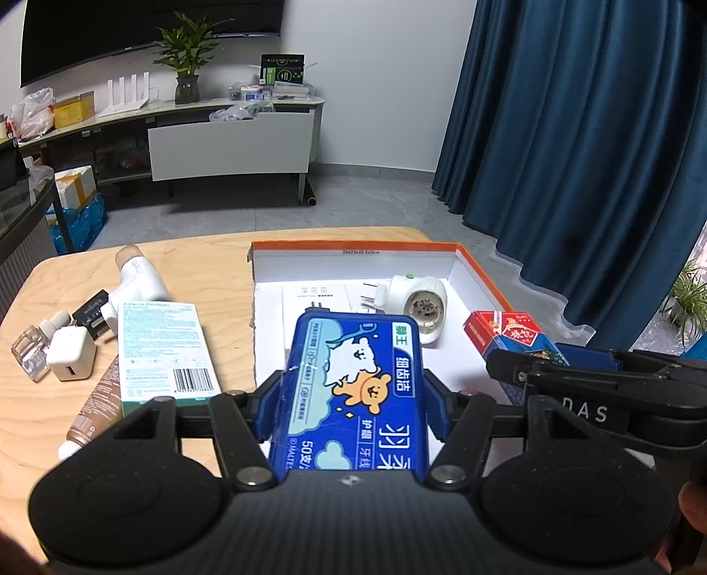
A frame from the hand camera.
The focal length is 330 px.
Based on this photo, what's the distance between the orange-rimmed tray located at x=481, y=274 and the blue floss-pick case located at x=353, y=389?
About 25.3 centimeters
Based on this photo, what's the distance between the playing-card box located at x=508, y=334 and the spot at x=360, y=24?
About 162.8 centimeters
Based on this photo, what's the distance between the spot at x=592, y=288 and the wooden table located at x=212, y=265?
About 109.9 centimeters
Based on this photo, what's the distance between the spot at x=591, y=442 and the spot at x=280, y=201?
About 144.6 centimeters
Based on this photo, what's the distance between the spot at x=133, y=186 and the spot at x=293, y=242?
About 151.5 centimeters
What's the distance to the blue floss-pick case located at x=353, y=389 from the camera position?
About 12.7 centimeters
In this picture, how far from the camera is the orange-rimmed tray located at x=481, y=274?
About 33.1 centimeters
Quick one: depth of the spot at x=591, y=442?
About 5.9 centimeters
